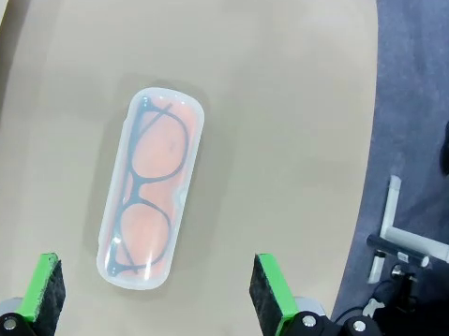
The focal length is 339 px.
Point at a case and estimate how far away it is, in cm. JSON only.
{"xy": [149, 186], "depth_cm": 28.0}
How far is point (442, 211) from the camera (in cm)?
140.0
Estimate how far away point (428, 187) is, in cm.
137.1
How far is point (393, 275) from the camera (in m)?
1.35
